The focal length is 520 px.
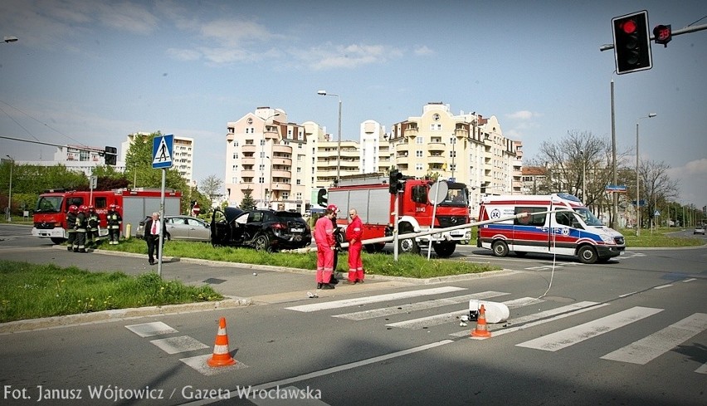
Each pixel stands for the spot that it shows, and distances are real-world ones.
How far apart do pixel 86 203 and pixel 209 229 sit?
7572 mm

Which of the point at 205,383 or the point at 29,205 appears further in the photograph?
the point at 29,205

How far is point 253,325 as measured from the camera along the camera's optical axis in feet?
26.5

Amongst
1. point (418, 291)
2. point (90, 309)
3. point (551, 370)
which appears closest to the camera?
point (551, 370)

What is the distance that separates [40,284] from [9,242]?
799 inches

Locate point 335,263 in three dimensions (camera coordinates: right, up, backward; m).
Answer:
(-0.46, -1.57, -13.50)

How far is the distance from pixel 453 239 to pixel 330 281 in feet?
32.7

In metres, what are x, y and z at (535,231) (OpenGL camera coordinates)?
(7.69, -1.19, -22.05)

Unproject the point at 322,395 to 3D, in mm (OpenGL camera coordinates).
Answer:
(-294, -1817, -4930)

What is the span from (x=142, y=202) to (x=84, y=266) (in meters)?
14.8

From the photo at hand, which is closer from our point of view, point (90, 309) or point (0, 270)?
point (90, 309)

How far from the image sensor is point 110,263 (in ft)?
56.6

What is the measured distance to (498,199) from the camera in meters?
23.5

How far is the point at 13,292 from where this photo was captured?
904 centimetres

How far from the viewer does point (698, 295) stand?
12070 mm

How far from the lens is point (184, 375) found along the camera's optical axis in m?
5.49

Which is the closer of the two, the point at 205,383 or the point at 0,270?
the point at 205,383

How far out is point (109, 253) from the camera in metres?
21.2

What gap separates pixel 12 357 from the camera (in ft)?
20.1

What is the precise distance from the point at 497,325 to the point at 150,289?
6096 mm

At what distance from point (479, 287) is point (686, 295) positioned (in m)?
4.65

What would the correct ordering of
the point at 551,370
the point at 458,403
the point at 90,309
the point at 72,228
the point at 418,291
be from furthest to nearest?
1. the point at 72,228
2. the point at 418,291
3. the point at 90,309
4. the point at 551,370
5. the point at 458,403

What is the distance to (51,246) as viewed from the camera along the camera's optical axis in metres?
25.0
